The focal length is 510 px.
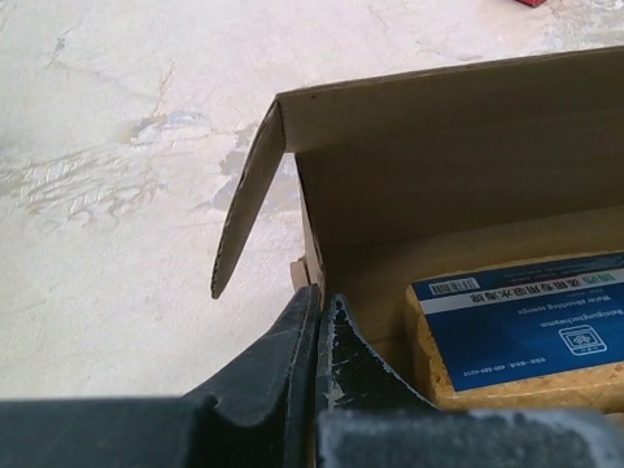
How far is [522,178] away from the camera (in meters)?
0.18

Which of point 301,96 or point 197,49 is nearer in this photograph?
point 301,96

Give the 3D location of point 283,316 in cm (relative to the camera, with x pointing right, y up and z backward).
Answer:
(-0.7, -2.0, -12.2)

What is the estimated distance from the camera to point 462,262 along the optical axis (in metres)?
0.22

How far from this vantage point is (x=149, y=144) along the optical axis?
0.32m

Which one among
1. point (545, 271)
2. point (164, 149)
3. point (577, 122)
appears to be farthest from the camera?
point (164, 149)

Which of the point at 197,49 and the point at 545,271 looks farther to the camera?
the point at 197,49

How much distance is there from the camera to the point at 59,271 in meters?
0.26

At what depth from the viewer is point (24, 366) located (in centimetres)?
23.4

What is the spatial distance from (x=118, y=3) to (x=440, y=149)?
370 mm

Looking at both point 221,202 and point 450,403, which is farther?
point 221,202

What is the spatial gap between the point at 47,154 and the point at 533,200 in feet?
0.91

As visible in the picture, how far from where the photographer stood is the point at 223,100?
33.8 cm

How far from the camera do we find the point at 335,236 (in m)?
0.19

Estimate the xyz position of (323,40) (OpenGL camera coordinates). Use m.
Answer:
(0.009, 0.145, -0.376)

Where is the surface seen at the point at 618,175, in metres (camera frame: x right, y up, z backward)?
(0.122, 0.023, -0.191)

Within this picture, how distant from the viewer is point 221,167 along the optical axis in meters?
0.30

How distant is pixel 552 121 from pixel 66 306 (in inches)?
8.94

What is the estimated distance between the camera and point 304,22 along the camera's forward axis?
0.39 m

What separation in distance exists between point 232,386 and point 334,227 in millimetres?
104

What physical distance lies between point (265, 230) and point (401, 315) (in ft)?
0.29

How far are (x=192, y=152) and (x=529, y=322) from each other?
21.4cm

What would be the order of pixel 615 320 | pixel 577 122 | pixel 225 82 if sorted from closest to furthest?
pixel 577 122
pixel 615 320
pixel 225 82
